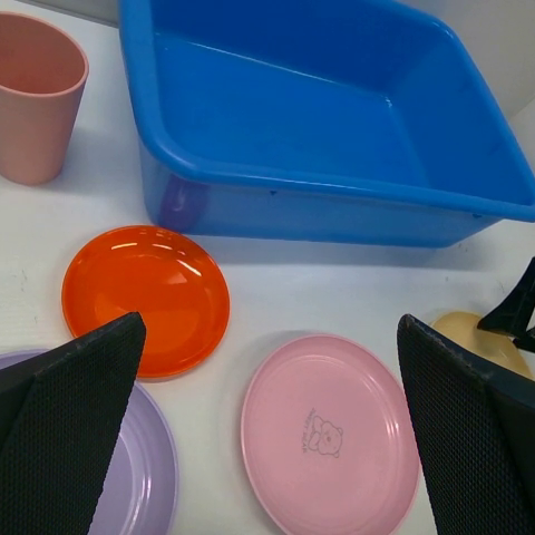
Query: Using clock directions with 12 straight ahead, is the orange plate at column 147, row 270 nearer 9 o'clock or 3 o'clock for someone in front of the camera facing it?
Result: 3 o'clock
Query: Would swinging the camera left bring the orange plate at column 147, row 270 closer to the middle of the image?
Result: yes
